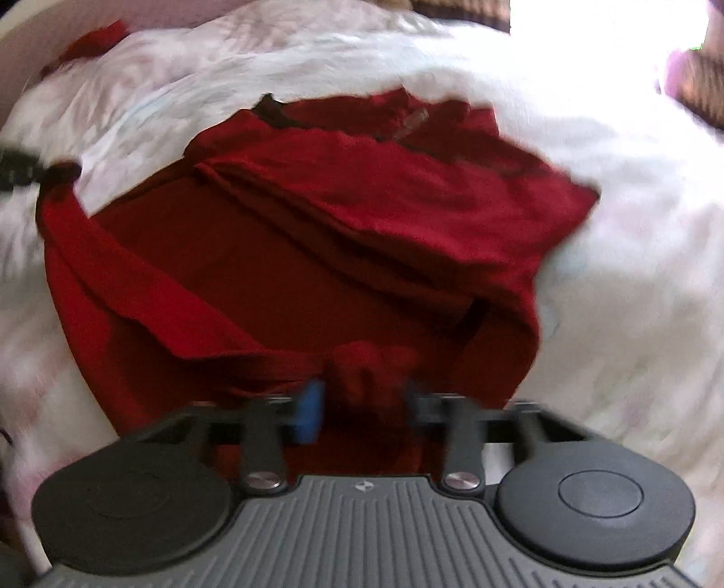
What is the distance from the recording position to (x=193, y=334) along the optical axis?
0.160 metres

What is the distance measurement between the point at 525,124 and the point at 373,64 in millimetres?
356

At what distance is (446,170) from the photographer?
0.280 m

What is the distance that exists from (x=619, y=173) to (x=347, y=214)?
0.356 m

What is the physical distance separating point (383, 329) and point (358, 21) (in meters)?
1.330

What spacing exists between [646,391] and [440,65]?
0.659 m

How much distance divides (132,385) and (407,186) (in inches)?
9.46

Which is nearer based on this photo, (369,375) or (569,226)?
(369,375)

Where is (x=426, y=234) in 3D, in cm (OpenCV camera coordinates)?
(4.1, -4.3, 21.5)

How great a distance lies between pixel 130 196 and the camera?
313 millimetres

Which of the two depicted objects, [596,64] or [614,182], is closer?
[614,182]

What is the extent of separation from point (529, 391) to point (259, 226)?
0.721ft

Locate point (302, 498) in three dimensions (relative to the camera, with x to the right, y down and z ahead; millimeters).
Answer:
(-11, 35, 52)

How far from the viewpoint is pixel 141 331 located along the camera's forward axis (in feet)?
0.536

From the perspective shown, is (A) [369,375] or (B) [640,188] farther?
(B) [640,188]

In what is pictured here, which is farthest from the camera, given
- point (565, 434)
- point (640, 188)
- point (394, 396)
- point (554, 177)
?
point (640, 188)

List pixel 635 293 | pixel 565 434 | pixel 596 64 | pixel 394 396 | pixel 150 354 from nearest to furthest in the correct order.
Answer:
pixel 565 434, pixel 394 396, pixel 150 354, pixel 635 293, pixel 596 64

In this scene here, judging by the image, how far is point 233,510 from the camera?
0.048m

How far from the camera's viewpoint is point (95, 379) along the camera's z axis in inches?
5.81

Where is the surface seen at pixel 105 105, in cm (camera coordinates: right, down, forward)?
(-59.5, -44.9, 50.2)

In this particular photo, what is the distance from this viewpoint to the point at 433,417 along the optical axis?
8.6cm

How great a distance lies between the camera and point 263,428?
0.074m

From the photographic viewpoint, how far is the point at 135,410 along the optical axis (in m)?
0.136
